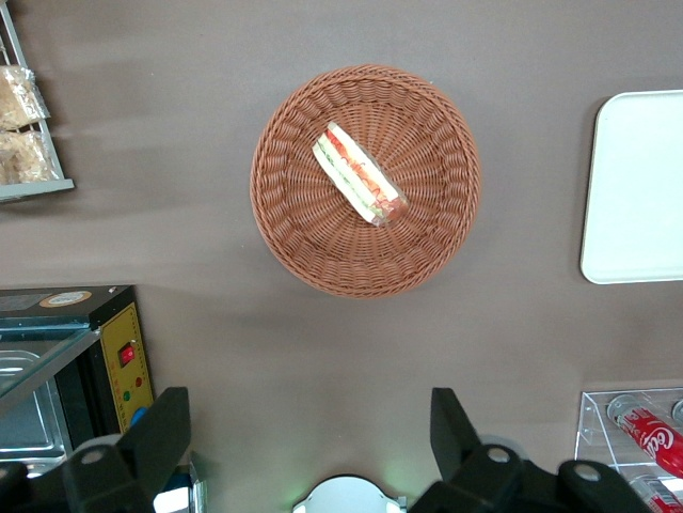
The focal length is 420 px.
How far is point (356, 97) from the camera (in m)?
0.530
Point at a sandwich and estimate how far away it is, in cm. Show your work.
Pixel: (360, 188)
Edge pixels: (339, 190), (374, 160)
Size in the image = √((374 - 339)² + (190 - 160)²) = 46 px
Physical size ≈ 5.2 cm
Distance = focal length · physical size / size in the image = 420 · 5.2 / 46 = 47.5 cm
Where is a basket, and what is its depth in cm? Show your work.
Pixel: (288, 224)
Edge pixels: (365, 65), (365, 297)
Size in the image = 297 - 65 = 232 px
Physical size ≈ 29.1 cm
Distance = focal length · physical size / size in the image = 420 · 29.1 / 232 = 52.7 cm
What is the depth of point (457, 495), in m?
0.084
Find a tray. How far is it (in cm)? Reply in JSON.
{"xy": [640, 192], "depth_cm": 58.2}
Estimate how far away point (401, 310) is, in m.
0.632
